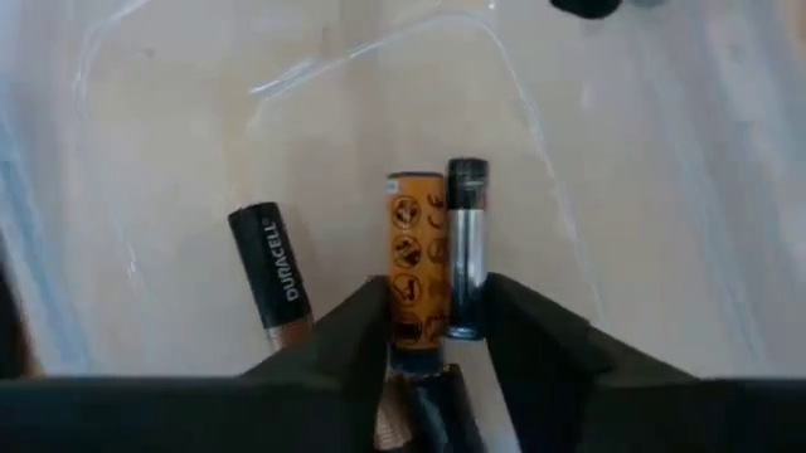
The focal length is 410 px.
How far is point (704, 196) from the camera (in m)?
0.133
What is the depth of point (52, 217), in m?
0.127
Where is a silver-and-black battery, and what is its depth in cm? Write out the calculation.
Position in the image: (466, 246)
Edges: (466, 339), (467, 157)
Size in pixels = √((467 − 466)² + (339 − 157)²) = 182 px
Actual size ≈ 4.4 cm
Depth = focal length × actual size ÷ size in pixels = 410 × 4.4 ÷ 182 = 9.9 cm
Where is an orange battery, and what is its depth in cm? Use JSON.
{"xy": [413, 272], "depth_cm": 9.6}
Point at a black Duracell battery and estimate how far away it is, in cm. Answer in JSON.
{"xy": [273, 273], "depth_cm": 10.9}
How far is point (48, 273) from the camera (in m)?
0.124
